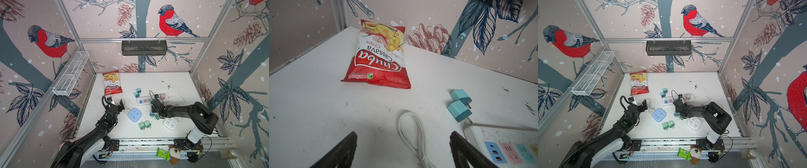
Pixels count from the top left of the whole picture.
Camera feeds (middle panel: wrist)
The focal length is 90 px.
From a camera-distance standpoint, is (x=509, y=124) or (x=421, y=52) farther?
(x=421, y=52)

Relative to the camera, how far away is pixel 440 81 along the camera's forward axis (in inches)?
13.99

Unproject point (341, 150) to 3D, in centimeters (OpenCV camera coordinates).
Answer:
(-4.7, 4.9, 7.2)

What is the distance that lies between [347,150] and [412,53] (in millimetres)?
412

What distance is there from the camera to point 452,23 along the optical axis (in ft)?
1.48

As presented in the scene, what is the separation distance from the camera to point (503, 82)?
0.47 metres

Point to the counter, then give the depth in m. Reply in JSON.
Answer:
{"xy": [312, 102], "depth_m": 0.202}

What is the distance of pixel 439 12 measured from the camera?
0.43 metres

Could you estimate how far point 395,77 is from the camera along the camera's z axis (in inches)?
10.68

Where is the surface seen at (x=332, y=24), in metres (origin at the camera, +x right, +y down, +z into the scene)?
(-0.336, -0.258, 0.453)

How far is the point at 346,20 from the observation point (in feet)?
1.59

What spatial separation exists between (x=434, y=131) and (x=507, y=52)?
616 millimetres

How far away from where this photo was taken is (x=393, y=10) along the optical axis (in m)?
0.44

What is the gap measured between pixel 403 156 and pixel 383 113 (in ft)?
0.29

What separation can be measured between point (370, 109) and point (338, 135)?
7.3 centimetres

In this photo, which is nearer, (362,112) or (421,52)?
(362,112)

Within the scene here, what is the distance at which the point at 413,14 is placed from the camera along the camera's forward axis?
0.45 meters

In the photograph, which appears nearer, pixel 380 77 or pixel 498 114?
pixel 380 77

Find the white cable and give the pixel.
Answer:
[420, 152]
